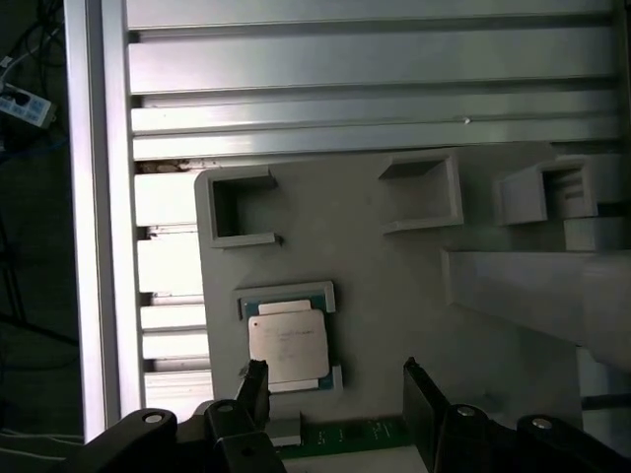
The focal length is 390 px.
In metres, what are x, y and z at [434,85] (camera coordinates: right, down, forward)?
(0.075, -0.098, 0.240)

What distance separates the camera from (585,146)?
242 mm

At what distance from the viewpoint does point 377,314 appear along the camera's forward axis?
0.23 meters

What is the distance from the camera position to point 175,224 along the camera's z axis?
23.6cm

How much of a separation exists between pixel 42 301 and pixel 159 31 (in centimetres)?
108.7

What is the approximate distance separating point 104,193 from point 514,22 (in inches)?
10.79

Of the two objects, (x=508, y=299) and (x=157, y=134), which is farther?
(x=157, y=134)

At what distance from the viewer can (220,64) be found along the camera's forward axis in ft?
0.78

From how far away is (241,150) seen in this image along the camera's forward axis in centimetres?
23.7

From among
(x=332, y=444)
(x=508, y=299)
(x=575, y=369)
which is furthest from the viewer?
(x=575, y=369)

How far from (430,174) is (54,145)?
1.18m

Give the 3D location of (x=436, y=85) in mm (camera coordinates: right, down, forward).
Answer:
(76, -98, 240)

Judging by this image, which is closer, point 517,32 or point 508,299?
point 508,299

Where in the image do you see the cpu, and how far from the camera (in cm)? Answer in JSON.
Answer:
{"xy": [289, 343], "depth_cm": 21.4}

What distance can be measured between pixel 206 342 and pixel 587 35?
30.1 centimetres

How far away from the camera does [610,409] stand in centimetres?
23.9

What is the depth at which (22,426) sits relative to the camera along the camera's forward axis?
3.484 feet

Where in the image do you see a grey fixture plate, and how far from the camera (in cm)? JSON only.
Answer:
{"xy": [384, 287], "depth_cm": 22.9}

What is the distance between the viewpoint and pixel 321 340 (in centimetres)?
21.4
